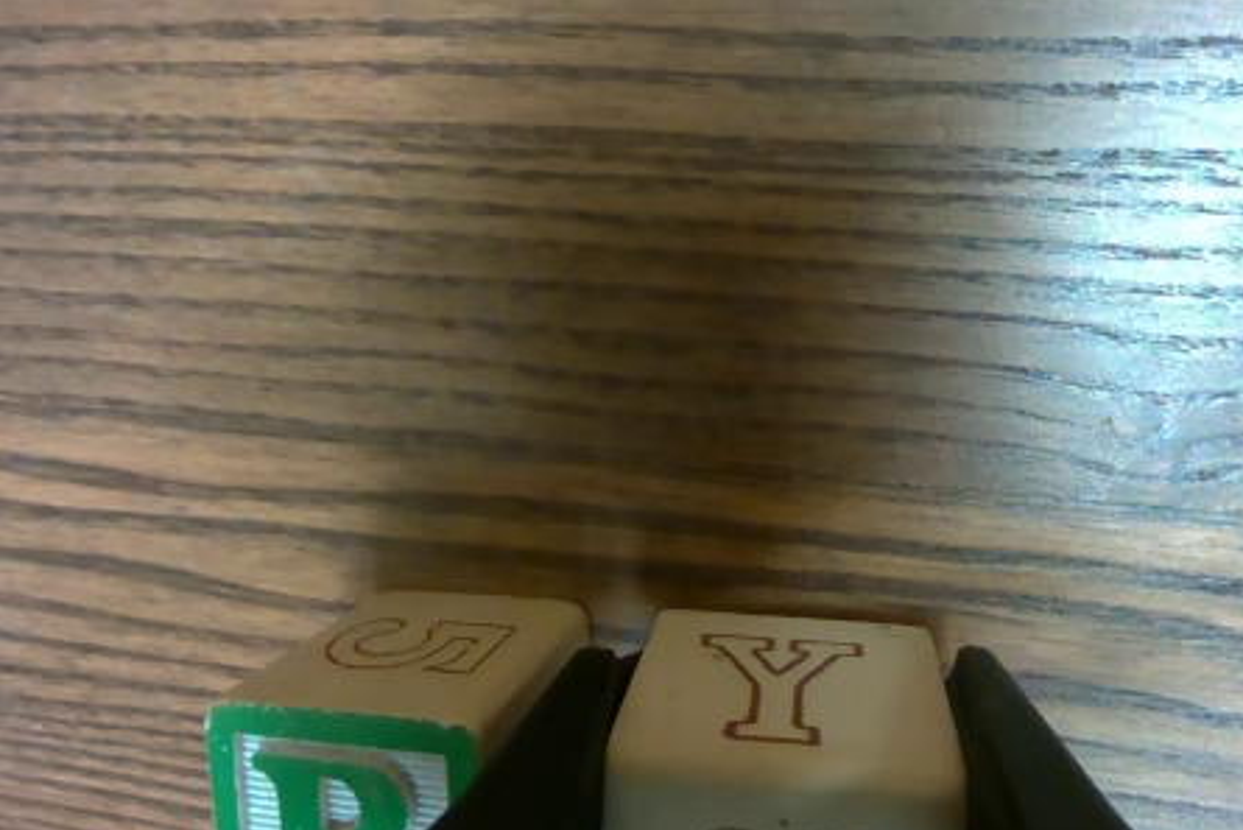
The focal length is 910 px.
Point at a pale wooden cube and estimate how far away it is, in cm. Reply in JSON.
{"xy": [786, 755], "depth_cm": 7.6}
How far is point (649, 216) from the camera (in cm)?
10.5
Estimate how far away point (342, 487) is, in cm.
11.7
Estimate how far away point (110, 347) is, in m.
0.12
